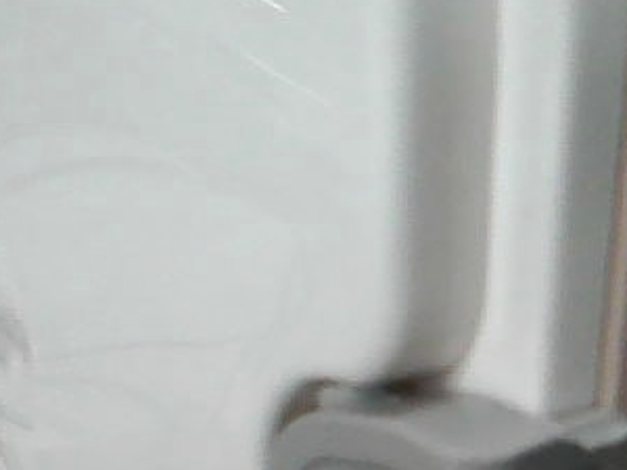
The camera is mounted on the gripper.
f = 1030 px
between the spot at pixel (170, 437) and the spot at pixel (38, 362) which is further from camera the spot at pixel (38, 362)
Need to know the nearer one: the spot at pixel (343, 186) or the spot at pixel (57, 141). the spot at pixel (343, 186)
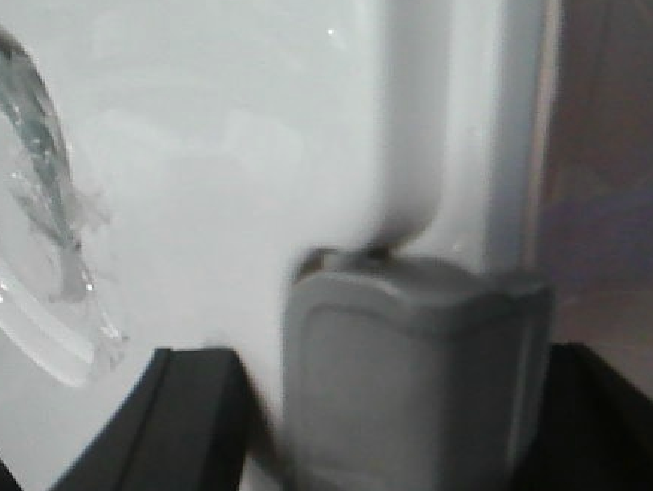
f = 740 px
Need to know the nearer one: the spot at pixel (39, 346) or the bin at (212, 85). the bin at (212, 85)
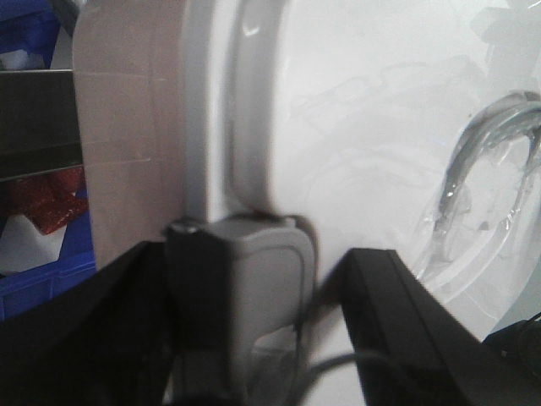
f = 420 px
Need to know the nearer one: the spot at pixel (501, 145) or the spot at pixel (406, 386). the spot at pixel (406, 386)
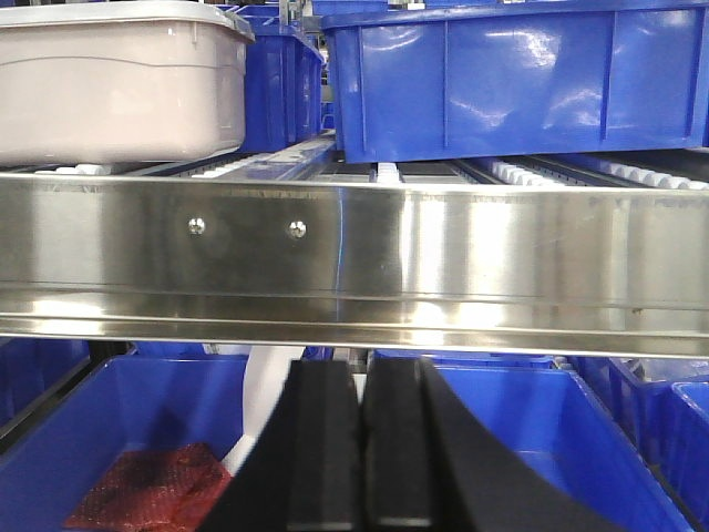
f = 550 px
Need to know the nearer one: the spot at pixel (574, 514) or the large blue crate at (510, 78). the spot at pixel (574, 514)
